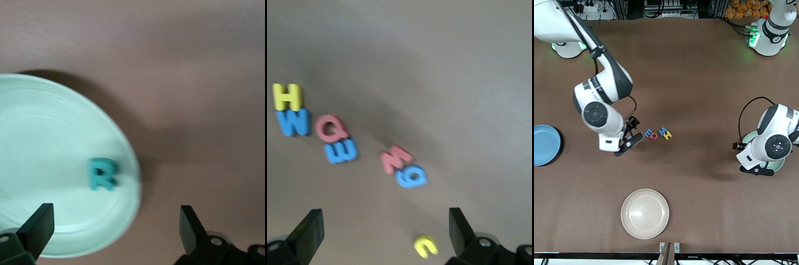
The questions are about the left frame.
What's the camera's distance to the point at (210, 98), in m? approximately 0.186 metres
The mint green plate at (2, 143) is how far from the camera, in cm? approximately 21.1 centimetres
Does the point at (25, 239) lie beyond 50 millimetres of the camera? yes
